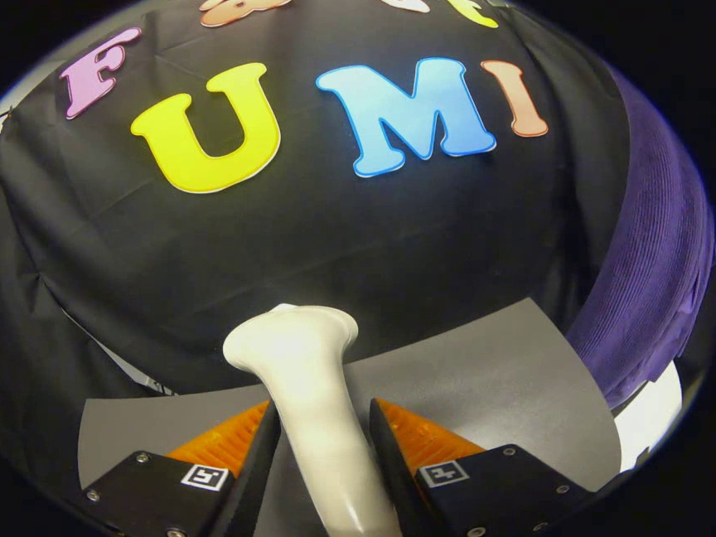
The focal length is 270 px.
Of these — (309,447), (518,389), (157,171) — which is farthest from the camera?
(157,171)

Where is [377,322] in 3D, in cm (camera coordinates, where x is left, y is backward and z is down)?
(-6.0, -78.3, 18.1)

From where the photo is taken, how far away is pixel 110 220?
416 mm

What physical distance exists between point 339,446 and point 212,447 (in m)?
0.061

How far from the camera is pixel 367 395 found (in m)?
0.186

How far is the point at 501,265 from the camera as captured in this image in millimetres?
781

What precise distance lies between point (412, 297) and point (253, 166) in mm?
567

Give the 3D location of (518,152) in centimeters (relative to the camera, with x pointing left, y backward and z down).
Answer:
(-46.2, -59.9, -38.1)

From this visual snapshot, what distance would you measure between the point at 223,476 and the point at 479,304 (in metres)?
0.916

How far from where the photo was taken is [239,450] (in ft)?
0.264

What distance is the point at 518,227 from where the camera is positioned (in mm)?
719

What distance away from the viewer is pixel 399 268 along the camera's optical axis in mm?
713

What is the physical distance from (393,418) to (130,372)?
33.18 inches

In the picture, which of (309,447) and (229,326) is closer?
(309,447)

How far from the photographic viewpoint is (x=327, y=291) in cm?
69.4

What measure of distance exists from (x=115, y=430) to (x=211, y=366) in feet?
1.864

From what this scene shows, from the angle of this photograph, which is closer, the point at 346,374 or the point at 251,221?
the point at 346,374

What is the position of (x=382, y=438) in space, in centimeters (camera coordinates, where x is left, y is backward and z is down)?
(-1.5, -10.4, 9.1)

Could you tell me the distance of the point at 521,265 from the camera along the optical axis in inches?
31.55

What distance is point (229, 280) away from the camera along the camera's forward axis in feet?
1.947

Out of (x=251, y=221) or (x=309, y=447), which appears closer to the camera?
(x=309, y=447)

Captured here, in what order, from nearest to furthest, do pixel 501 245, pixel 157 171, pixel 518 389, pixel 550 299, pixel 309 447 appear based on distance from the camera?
pixel 309 447
pixel 518 389
pixel 157 171
pixel 501 245
pixel 550 299

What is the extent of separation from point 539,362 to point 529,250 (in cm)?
75.1
